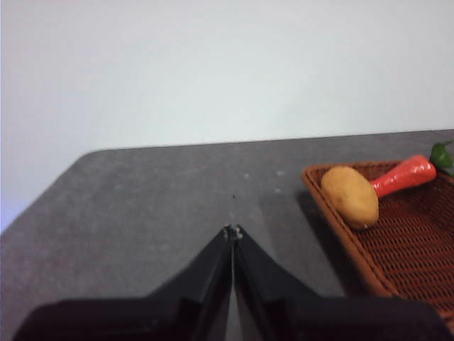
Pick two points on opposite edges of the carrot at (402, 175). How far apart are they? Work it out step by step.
Real size ≈ 3.3 cm
Endpoints: (398, 165), (408, 187)
Apparent size = √((408 − 398)² + (187 − 165)²) = 24 px
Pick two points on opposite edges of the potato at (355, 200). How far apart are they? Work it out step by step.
Real size ≈ 8.8 cm
Endpoints: (331, 168), (373, 223)
Apparent size = √((373 − 331)² + (223 − 168)²) = 69 px
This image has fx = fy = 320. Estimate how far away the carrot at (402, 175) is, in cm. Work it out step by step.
Depth = focal length × real size ÷ apparent size = 320 × 3.3 ÷ 24 = 44.0 cm
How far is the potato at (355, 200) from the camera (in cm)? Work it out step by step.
Depth = focal length × real size ÷ apparent size = 320 × 8.8 ÷ 69 = 40.8 cm
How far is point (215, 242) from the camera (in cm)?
11.3
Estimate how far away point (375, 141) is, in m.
0.743
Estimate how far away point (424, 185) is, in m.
0.458
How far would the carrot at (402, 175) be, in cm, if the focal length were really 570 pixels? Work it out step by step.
Depth = focal length × real size ÷ apparent size = 570 × 3.3 ÷ 24 = 78.4 cm
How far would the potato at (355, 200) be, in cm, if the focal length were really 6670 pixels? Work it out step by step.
Depth = focal length × real size ÷ apparent size = 6670 × 8.8 ÷ 69 = 850.7 cm
